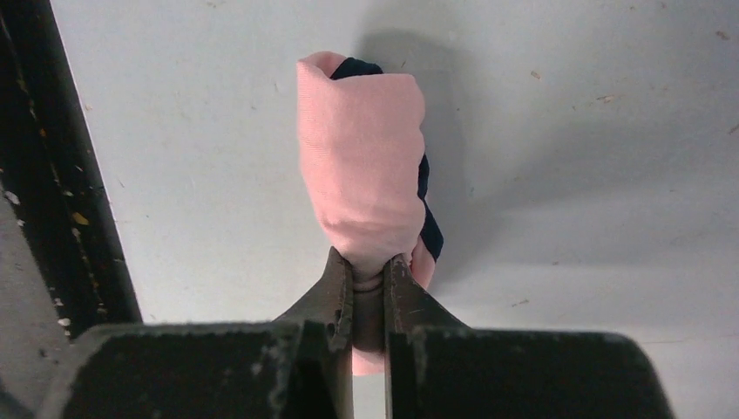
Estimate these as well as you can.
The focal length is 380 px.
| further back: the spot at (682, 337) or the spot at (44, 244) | spot at (682, 337) |
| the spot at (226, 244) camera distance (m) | 0.162 |
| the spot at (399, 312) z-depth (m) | 0.082 |
